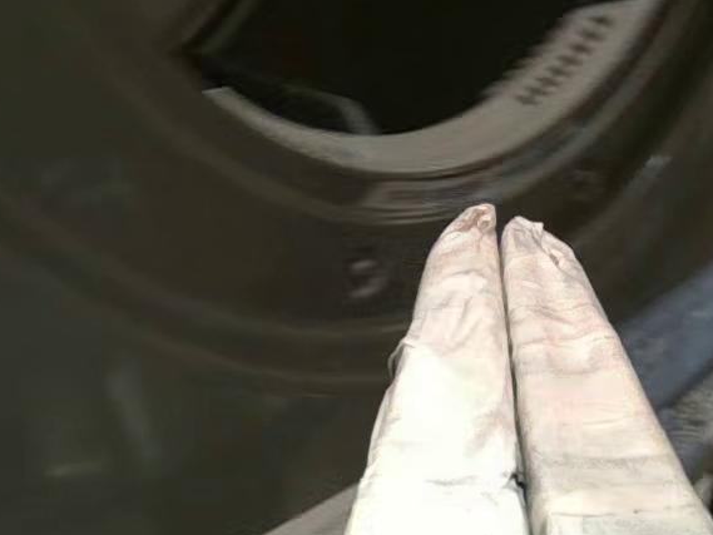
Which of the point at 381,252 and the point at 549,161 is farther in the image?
the point at 549,161

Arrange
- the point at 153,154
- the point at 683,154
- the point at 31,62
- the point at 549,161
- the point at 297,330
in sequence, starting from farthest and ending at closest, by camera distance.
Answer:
the point at 683,154
the point at 549,161
the point at 297,330
the point at 153,154
the point at 31,62

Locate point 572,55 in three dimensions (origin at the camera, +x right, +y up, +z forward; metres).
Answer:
(0.123, 0.120, 0.467)

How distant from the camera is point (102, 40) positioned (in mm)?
286

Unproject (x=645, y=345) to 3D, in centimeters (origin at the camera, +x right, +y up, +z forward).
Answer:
(20.1, -5.3, 56.0)

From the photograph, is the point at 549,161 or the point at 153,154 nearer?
the point at 153,154

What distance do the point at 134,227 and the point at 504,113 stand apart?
0.224 meters

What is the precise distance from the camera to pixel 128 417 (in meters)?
0.310

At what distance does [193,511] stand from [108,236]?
4.70 inches

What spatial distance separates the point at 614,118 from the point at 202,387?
30.1 centimetres

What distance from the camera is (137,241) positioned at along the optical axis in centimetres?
30.7

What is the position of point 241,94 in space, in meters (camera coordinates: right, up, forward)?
(-0.045, 0.069, 0.338)

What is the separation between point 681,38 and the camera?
50.8 cm

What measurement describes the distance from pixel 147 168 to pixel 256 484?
0.464 feet

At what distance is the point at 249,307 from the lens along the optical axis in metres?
0.344

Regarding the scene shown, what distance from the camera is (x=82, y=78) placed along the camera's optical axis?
282 millimetres

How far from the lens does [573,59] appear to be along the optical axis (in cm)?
46.8

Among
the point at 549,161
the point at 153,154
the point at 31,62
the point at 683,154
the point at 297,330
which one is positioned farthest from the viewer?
the point at 683,154

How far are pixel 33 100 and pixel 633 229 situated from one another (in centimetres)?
37.2

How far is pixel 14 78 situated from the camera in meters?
0.266

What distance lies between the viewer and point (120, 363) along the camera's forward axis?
0.997 ft

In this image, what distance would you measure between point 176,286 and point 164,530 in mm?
99

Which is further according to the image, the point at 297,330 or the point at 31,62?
the point at 297,330
